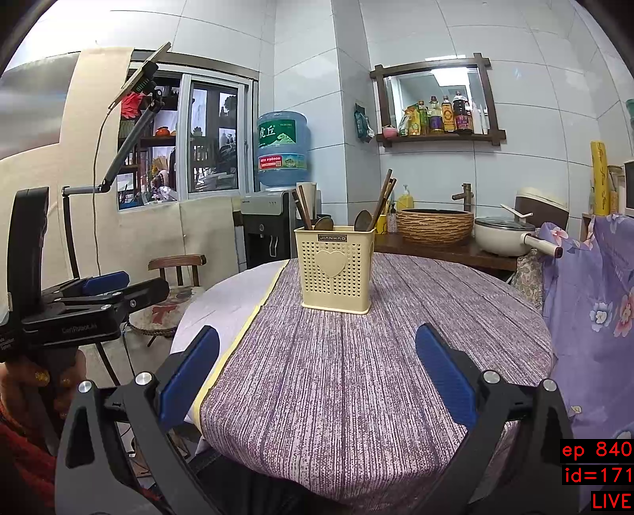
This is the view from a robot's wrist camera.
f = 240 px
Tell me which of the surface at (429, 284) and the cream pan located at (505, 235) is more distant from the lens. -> cream pan located at (505, 235)
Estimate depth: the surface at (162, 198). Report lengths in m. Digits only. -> 1.005
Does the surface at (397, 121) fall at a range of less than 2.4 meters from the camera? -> Yes
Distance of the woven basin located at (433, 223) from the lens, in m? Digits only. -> 0.890
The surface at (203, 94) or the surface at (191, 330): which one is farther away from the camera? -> surface at (203, 94)
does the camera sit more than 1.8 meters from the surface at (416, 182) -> No
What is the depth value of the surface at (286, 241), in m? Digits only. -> 1.101
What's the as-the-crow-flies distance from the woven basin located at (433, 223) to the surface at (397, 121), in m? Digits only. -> 0.784
